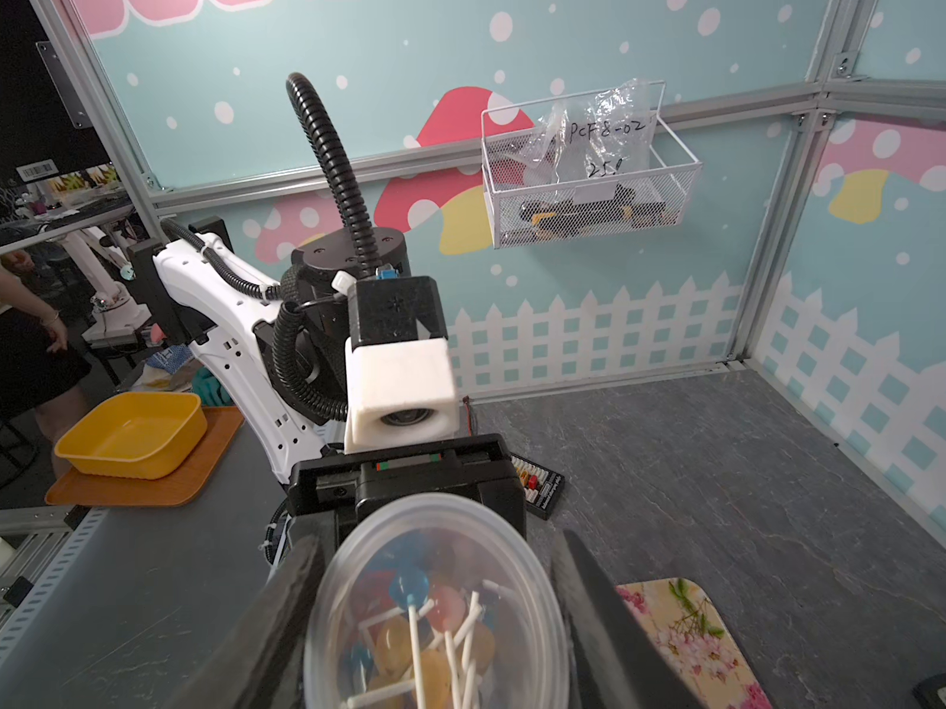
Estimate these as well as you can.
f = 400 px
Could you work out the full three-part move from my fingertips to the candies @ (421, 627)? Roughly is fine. 0 cm to the left, 0 cm down, 1 cm back.
